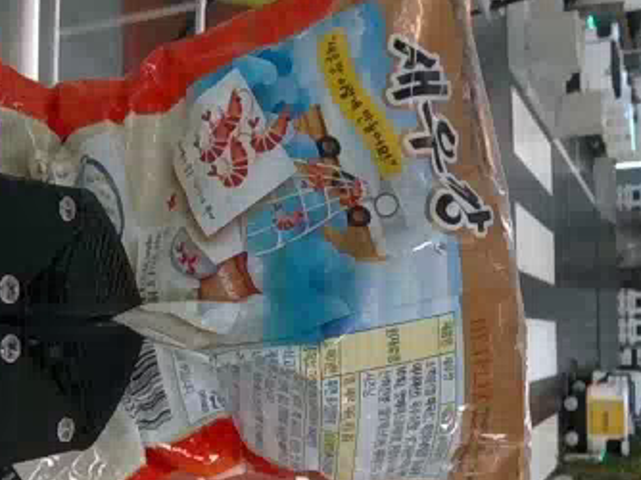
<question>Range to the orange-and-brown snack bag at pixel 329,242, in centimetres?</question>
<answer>roughly 14.0 centimetres</answer>
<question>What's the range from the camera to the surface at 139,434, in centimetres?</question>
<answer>roughly 15.2 centimetres</answer>
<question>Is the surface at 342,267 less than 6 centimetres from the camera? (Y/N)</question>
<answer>N</answer>
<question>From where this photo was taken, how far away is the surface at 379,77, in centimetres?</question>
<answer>roughly 14.0 centimetres</answer>
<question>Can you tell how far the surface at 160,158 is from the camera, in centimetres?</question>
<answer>roughly 15.4 centimetres</answer>
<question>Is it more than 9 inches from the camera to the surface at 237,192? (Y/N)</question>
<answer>N</answer>
